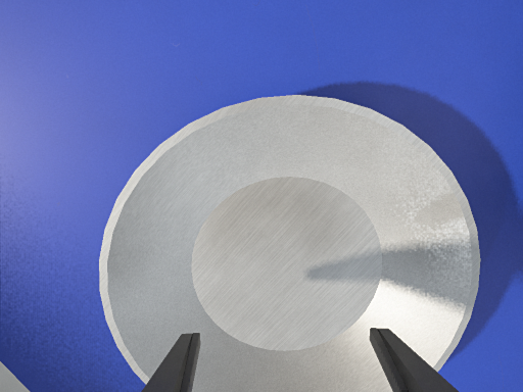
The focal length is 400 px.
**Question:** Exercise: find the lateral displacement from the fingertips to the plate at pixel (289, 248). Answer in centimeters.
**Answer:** 0.4 cm right

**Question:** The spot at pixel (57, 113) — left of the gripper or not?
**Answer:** Yes

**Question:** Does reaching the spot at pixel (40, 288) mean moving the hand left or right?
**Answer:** Left

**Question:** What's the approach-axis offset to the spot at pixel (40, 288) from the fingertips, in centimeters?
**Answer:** 4.0 cm

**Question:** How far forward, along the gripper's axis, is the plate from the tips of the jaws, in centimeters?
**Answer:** 3.5 cm

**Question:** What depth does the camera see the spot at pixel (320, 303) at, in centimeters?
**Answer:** 17.4 cm

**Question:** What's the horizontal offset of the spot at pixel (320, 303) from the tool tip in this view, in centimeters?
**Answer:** 1.8 cm right

